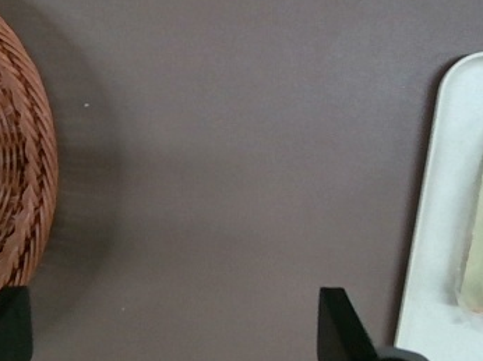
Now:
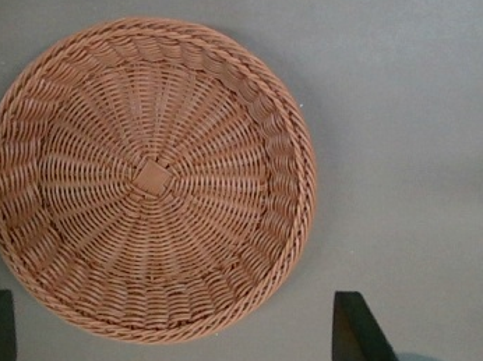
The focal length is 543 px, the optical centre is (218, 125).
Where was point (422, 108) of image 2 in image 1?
[239, 137]
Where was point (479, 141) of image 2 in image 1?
[307, 195]
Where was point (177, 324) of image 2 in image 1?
out of view
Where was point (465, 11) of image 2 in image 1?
[312, 25]
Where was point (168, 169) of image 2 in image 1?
out of view
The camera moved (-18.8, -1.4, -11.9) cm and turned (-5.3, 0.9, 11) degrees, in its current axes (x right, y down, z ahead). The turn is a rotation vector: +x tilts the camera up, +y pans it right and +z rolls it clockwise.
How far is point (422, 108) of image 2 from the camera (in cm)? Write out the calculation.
In image 1: (239, 137)
Lens distortion: small
Without the rotation = (239, 137) rotated by (5.3, -0.9, -11) degrees = (228, 84)
Disparity in x = 228 − 422 = -194 px
Pixels from centre = 228 − 218 = 10 px
Depth = (focal length × move right − pixels from centre × move ahead) ÷ disparity = (543 × (-18.8) − 10 × (-11.9)) ÷ (-194) = (-10208.4 − (-119)) ÷ (-194) = -10089.4 ÷ (-194) = 52.0 cm
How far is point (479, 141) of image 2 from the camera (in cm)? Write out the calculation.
In image 1: (307, 195)
Lens distortion: small
Without the rotation = (307, 195) rotated by (5.3, -0.9, -11) degrees = (305, 127)
Disparity in x = 305 − 479 = -174 px
Pixels from centre = 305 − 218 = 87 px
Depth = (focal length × move right − pixels from centre × move ahead) ÷ disparity = (543 × (-18.8) − 87 × (-11.9)) ÷ (-174) = (-10208.4 − (-1035.3)) ÷ (-174) = -9173.1 ÷ (-174) = 52.7 cm
